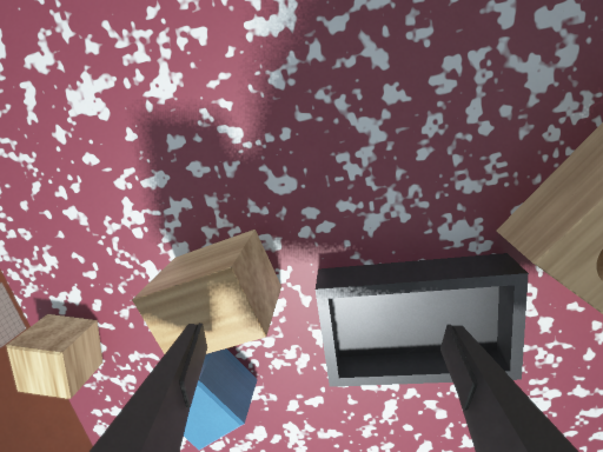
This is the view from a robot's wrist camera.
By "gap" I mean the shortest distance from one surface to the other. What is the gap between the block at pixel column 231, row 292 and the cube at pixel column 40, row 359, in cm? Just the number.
5.5
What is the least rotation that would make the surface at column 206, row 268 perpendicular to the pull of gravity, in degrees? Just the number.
90
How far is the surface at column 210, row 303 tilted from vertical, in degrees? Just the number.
90
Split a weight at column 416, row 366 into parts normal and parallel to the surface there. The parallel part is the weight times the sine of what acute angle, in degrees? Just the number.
90
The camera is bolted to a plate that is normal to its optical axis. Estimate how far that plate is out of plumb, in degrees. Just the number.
69
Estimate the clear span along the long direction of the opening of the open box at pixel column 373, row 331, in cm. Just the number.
7.0
